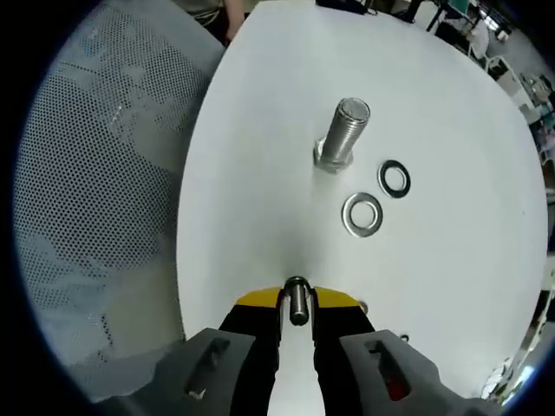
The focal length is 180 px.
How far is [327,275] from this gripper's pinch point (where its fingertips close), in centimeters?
2.2

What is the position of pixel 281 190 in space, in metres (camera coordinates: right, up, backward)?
(-0.006, 0.015, -0.148)

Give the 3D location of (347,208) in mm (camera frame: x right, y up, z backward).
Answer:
(47, 0, -145)

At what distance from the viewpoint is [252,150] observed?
0.153m

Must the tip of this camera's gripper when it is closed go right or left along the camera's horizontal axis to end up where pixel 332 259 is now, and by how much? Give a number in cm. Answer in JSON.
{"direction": "right", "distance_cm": 2.3}

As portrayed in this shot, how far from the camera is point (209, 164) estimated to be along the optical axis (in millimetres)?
152

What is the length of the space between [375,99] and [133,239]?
0.292m

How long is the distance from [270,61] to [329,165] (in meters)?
0.158

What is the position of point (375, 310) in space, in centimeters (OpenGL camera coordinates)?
(7.7, -9.2, -13.3)

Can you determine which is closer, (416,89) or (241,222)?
(241,222)

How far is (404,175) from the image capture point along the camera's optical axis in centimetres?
14.8

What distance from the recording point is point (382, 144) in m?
0.153

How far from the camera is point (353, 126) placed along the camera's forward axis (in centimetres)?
9.0

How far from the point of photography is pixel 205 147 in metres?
0.154

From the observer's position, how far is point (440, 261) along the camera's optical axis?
0.137m

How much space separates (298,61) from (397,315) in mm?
299

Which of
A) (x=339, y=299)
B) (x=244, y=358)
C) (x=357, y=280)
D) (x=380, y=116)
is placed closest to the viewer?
(x=244, y=358)

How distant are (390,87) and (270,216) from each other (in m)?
0.211

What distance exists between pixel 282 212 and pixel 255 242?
32mm

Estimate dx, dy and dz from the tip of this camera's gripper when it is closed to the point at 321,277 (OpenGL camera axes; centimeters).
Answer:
(1.4, 0.0, -1.1)

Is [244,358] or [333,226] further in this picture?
[333,226]

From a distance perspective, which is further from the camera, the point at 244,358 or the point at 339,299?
the point at 339,299

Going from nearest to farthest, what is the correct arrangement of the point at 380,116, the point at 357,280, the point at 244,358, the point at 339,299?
the point at 244,358
the point at 339,299
the point at 357,280
the point at 380,116

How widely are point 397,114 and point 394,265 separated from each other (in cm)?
15.8

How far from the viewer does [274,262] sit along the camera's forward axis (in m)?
0.140

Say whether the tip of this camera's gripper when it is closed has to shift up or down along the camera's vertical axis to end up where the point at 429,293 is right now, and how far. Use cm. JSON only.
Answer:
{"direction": "down", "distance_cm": 3.3}

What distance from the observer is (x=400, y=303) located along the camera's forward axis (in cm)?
13.3
